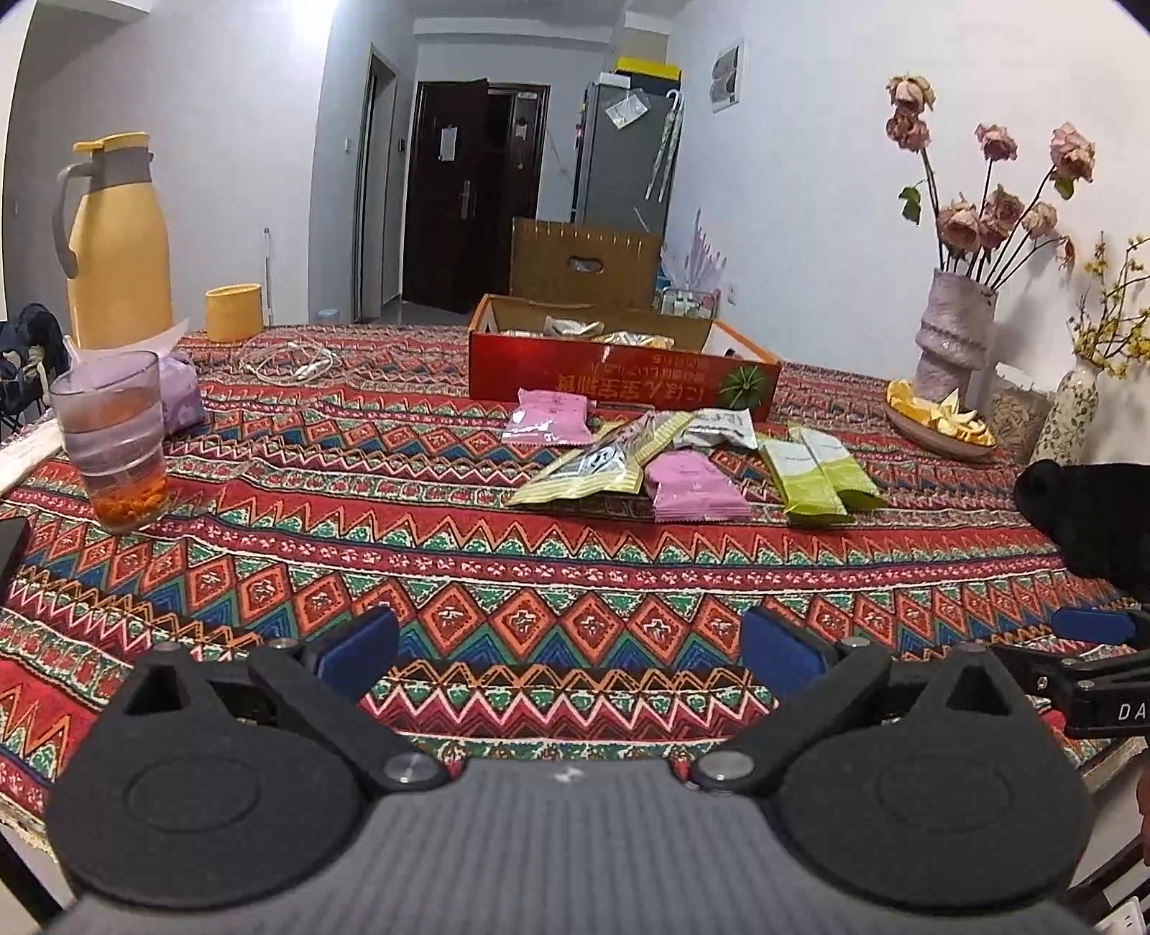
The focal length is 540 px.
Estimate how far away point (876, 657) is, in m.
0.08
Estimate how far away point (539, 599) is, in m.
0.28
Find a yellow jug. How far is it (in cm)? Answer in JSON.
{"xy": [134, 261], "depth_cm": 39.9}
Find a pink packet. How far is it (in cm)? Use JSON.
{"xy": [548, 417], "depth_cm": 46.5}
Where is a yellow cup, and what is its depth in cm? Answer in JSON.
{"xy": [233, 306], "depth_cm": 66.8}
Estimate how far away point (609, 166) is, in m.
2.82
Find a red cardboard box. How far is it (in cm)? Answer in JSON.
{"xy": [712, 365], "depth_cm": 53.7}
